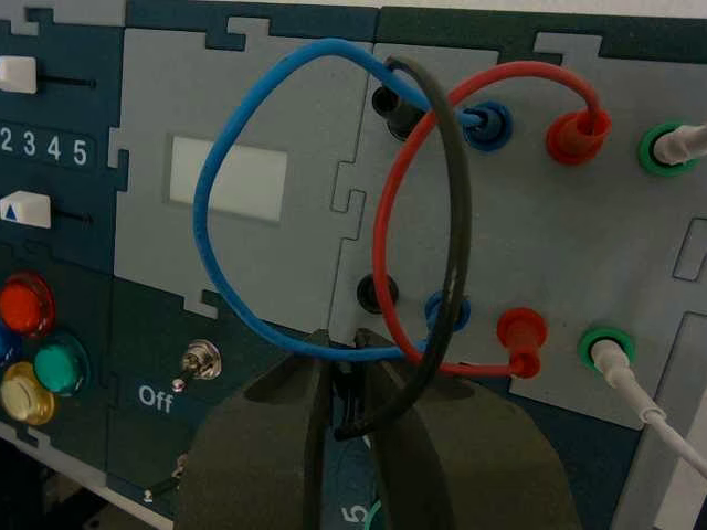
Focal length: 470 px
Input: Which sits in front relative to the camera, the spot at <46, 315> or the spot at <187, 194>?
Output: From the camera's viewpoint, the closer of the spot at <46, 315> and the spot at <187, 194> is the spot at <187, 194>.
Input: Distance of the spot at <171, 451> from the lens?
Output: From the look of it, the spot at <171, 451> is 20.0 cm from the camera.
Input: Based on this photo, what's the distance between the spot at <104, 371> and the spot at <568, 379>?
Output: The distance separating the spot at <104, 371> and the spot at <568, 379> is roughly 18.7 cm.
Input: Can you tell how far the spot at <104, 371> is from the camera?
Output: The depth at the spot at <104, 371> is 20.5 cm.
